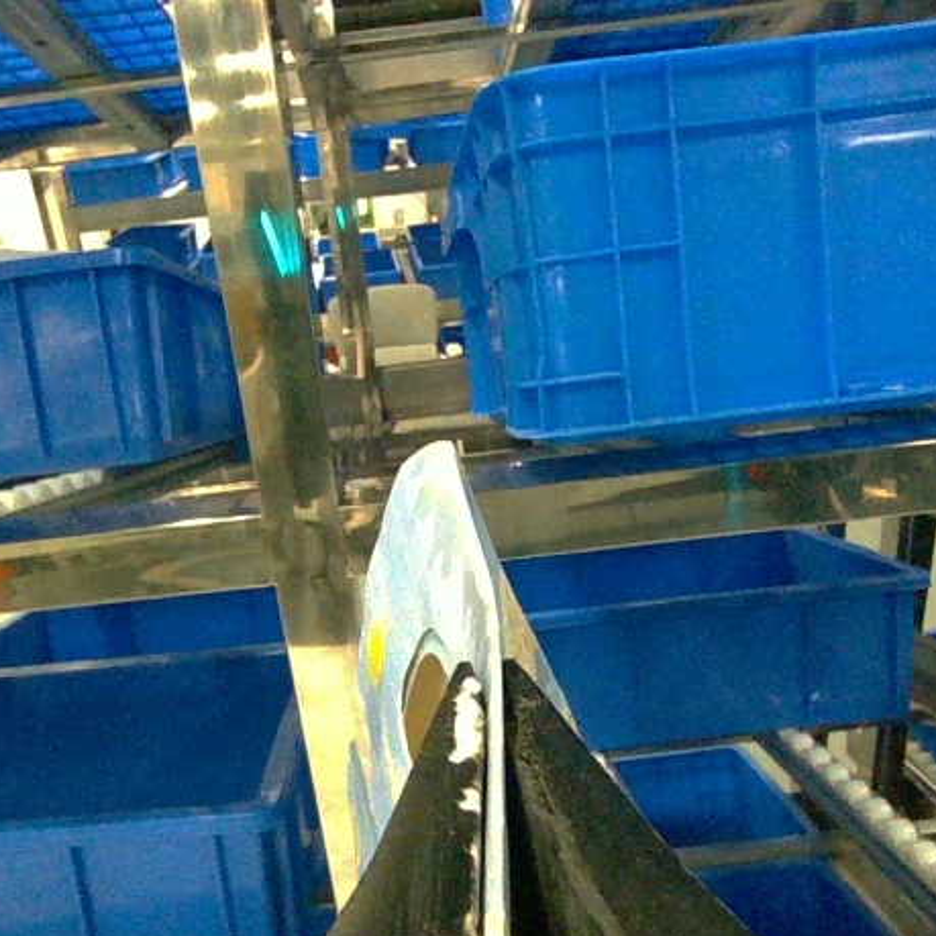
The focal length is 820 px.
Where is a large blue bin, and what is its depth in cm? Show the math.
Pixel: (710, 239)
Edge pixels: (736, 45), (781, 418)
Apparent size = sqrt((781 - 736)**2 + (418 - 45)**2) = 376 px
Real size ~ 16.3 cm
Distance from the camera = focal length * real size / apparent size = 820 * 16.3 / 376 = 35.5 cm
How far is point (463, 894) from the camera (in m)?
0.064
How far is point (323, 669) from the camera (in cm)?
42.8
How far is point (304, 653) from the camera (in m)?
0.426
